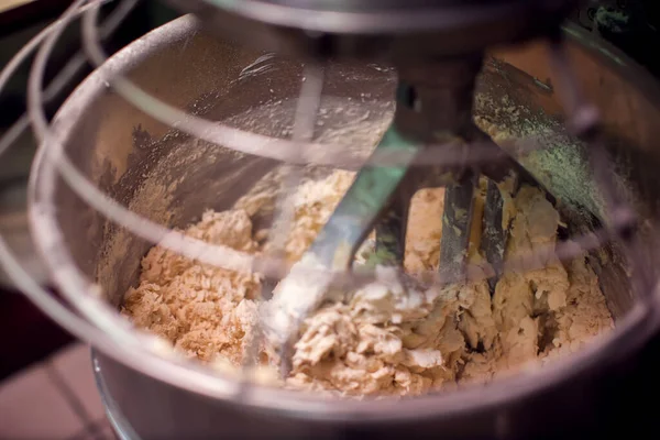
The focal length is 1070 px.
Query: Give an estimate of the overall length of the crumbly dough @ [381, 310]. Give it in meters.
Result: ~0.320 m
Query: Distance, the crumbly dough @ [381, 310] to the mixer attachment @ [394, 194], in meters?
Result: ~0.114 m
